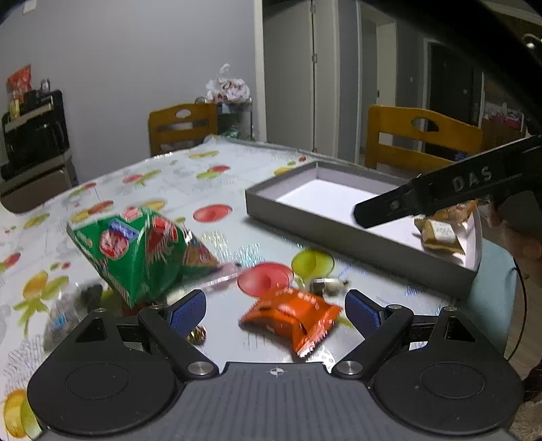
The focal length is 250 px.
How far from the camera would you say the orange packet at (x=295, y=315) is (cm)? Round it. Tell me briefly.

Roughly 18 centimetres.

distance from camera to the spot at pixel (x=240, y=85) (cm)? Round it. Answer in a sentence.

The camera is 134 centimetres from the spot at pixel (x=240, y=85).

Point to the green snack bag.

(x=136, y=248)

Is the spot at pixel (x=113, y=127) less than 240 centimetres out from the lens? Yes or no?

yes

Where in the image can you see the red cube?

I can't tell, because I don't see any red cube.

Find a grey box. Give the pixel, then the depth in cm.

(x=356, y=234), 25 centimetres

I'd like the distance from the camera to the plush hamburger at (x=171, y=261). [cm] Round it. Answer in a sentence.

This photo doesn't show any plush hamburger.

